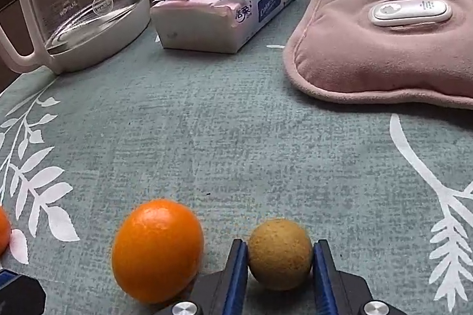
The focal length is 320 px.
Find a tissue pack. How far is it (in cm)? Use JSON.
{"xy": [224, 2], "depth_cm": 22.8}
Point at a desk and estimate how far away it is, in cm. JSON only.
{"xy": [281, 152], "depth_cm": 16.8}
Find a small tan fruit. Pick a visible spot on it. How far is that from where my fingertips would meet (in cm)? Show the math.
Where the fingertips would meet: pixel (280, 259), depth: about 12.9 cm
Small tan fruit: pixel (280, 255), depth: about 11.3 cm
Ahead = object depth - fingertip depth = 11.3 - 12.9 = -1.6 cm
Right of the fingertips: about 0.0 cm
Down from the fingertips: about -0.6 cm
Straight-line distance = sqrt(ahead^2 + right^2 + down^2) = sqrt((-1.6)^2 + 0.0^2 + (-0.6)^2) = 1.7 cm
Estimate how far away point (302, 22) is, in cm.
23.7
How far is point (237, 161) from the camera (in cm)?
16.9
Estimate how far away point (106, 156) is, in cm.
18.9
